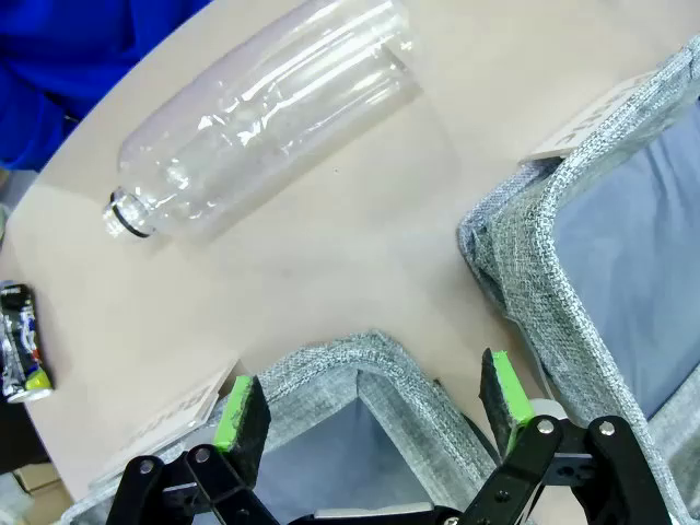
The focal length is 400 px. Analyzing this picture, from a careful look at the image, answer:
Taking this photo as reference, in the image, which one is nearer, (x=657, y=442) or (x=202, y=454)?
(x=202, y=454)

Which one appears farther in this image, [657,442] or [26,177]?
[26,177]

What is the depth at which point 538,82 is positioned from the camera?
24.5 cm

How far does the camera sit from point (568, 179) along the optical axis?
124mm

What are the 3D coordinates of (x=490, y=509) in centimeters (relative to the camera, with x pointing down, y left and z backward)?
(4.7, -2.7, -6.5)

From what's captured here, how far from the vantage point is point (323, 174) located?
0.27 m

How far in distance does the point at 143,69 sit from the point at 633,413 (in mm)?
432

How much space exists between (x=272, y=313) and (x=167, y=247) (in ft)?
0.33

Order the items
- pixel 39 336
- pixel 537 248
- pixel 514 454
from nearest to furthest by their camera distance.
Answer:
pixel 514 454 → pixel 537 248 → pixel 39 336

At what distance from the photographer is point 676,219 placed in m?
0.21

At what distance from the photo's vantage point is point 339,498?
0.24m

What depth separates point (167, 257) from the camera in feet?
0.92

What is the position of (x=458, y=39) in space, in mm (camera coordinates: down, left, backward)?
(-173, -81, -258)

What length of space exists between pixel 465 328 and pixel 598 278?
0.310 ft

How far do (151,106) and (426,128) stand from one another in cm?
23.4

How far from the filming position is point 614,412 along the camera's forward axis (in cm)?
13.0

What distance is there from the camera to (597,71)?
0.24 metres

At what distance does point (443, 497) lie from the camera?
22.6cm

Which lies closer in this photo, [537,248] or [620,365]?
[537,248]

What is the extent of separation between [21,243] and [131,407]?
22.4 cm

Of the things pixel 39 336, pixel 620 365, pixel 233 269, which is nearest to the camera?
pixel 620 365

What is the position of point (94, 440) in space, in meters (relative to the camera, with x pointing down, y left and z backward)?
(0.154, 0.231, -0.281)

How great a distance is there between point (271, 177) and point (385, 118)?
89 mm
